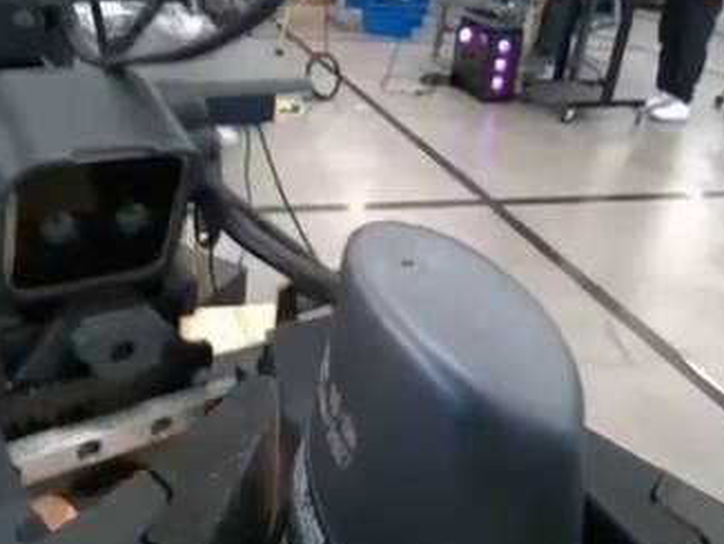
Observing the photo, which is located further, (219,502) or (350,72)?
(350,72)

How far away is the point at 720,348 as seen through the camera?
252.0 centimetres

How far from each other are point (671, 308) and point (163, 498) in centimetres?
291.6

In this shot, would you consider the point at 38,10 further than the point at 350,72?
No

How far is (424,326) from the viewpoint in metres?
0.070

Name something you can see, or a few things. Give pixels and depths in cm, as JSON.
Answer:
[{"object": "smooth grey cylinder", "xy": [435, 464], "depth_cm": 6.5}]

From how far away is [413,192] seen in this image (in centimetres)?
350.9

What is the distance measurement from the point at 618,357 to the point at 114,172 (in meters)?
2.428

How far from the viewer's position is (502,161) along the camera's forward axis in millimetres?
3997

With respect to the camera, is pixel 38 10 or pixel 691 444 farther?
pixel 691 444

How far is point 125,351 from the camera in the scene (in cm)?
18.4

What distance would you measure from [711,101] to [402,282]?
615.3cm

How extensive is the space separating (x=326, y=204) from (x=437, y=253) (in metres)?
3.224

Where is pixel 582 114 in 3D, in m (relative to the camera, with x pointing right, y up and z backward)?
(1.483, 1.063, -5.029)

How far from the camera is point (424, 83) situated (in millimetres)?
5282

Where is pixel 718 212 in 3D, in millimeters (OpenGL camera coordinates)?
(1736, 287, -3659)

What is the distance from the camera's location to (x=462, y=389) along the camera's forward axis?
0.212 ft

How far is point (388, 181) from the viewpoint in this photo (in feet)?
11.787
